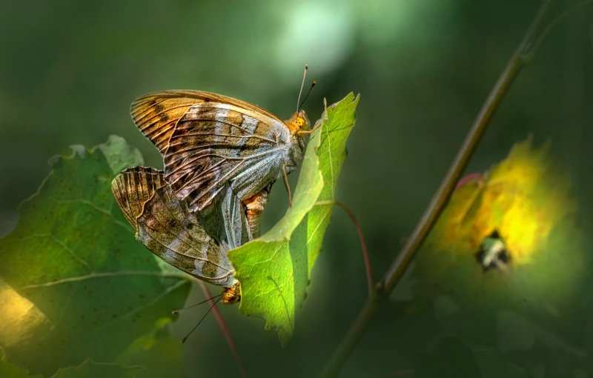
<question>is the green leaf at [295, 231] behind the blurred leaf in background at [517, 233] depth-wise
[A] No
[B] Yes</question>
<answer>A</answer>
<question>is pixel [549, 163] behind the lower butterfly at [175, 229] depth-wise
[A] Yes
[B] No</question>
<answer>A</answer>
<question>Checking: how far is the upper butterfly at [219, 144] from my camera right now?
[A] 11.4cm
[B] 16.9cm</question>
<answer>B</answer>
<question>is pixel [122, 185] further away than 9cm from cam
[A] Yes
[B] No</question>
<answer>A</answer>
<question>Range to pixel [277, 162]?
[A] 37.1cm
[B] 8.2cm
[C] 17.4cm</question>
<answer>C</answer>
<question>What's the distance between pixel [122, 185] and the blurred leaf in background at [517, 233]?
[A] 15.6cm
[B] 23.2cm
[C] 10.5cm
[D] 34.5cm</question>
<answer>C</answer>
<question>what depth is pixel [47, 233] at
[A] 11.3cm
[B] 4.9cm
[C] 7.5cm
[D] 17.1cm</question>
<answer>D</answer>
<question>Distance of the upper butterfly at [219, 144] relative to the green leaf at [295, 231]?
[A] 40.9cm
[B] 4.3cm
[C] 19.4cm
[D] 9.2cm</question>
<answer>B</answer>
